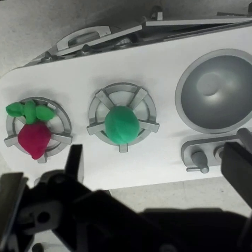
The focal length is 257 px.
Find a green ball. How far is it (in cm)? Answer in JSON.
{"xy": [122, 125], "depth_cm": 44.0}
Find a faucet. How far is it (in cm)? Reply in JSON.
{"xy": [209, 148], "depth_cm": 50.7}
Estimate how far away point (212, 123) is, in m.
0.499
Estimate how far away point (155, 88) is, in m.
0.476
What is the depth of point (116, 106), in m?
0.474
